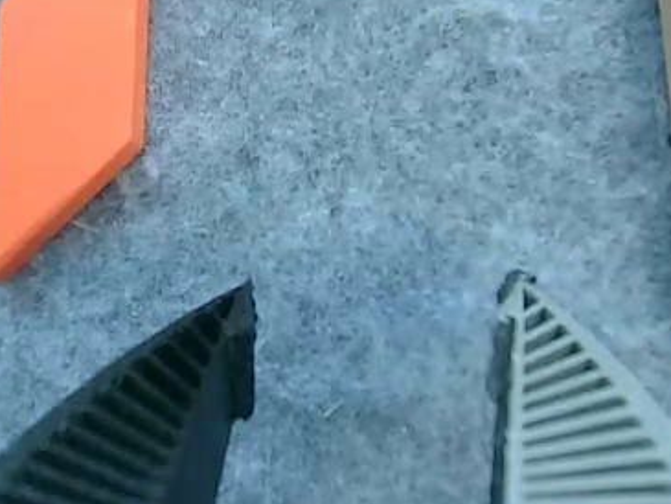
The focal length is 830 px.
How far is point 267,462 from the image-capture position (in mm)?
137

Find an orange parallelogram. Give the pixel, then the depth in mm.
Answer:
[68,76], 136 mm

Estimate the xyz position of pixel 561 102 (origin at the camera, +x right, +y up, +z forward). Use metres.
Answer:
(0.037, 0.025, 0.138)

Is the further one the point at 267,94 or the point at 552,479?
the point at 267,94

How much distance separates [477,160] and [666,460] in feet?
0.21

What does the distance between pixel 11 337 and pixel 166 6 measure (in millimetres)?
64

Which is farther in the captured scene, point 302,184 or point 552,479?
point 302,184

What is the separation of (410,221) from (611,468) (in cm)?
6.0

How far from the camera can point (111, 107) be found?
0.14 metres

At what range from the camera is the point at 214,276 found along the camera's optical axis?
14.0 cm

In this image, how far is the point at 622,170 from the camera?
13.7cm

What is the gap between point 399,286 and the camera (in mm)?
138

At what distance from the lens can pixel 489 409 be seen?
5.29 inches

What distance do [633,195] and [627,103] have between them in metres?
0.01

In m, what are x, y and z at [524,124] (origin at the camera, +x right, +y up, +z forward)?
(0.031, 0.021, 0.139)

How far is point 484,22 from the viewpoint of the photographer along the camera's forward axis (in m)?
0.14

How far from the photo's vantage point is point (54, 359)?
14.1 centimetres
